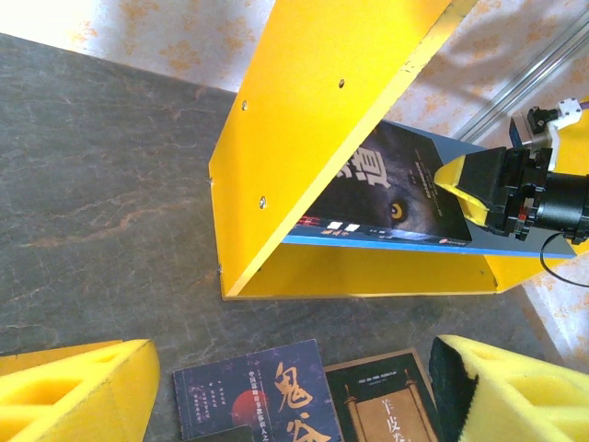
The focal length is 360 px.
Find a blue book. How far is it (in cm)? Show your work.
Pixel: (272, 390)
Edge pixels: (180, 424), (329, 389)
Apparent size = √((329 − 180)² + (424 − 389)²) = 153 px
Actual size ≈ 14.7 cm
Depth = focal length × actual size / apparent size = 360 × 14.7 / 153 = 34.6 cm
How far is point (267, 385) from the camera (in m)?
0.353
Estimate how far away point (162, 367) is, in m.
0.343
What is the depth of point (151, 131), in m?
0.492
